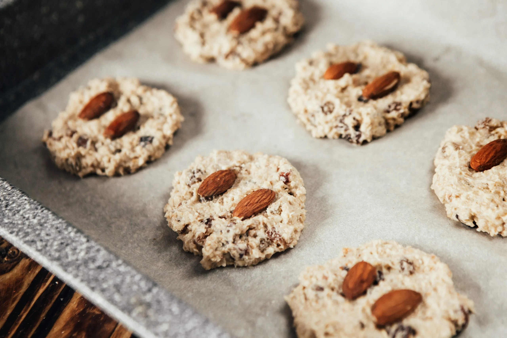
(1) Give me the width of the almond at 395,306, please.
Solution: 0.5 in
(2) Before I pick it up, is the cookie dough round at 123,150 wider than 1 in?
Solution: Yes
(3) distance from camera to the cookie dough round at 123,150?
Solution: 13.0 in
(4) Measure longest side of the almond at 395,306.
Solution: 0.8 in
